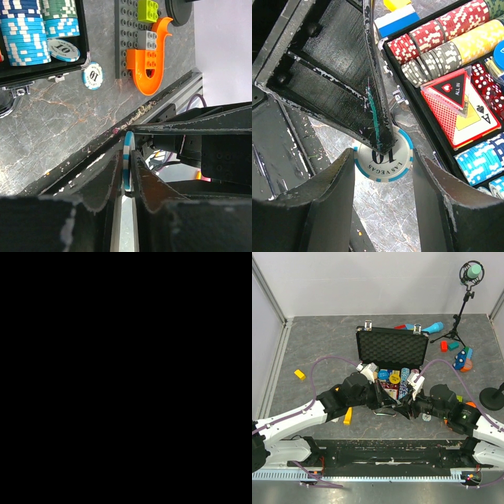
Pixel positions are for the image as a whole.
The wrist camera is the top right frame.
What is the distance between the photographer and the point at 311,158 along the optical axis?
1.138 feet

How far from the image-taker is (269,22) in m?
0.109

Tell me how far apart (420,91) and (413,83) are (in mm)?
15

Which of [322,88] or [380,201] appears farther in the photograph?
[380,201]

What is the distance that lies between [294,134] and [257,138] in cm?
6.1

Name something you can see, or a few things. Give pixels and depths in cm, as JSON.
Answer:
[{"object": "card deck", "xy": [464, 113], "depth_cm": 27.8}, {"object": "red dice", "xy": [491, 84], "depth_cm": 29.2}, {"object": "held chip", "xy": [384, 160], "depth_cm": 15.0}]

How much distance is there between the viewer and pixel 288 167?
0.344 metres

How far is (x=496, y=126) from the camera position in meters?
0.269

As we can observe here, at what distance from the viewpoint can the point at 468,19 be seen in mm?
308

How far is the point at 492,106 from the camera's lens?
0.284 meters

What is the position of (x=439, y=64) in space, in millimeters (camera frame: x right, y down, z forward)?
(82, -81, 295)

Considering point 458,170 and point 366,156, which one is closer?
point 366,156

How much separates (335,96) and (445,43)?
230 millimetres

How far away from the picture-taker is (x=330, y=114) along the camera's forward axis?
0.136 metres

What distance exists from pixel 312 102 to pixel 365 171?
0.185 feet

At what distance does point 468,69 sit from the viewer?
29.2 cm

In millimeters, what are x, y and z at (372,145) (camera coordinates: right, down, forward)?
(-3, 12, 142)

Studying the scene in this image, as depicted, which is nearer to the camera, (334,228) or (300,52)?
(334,228)
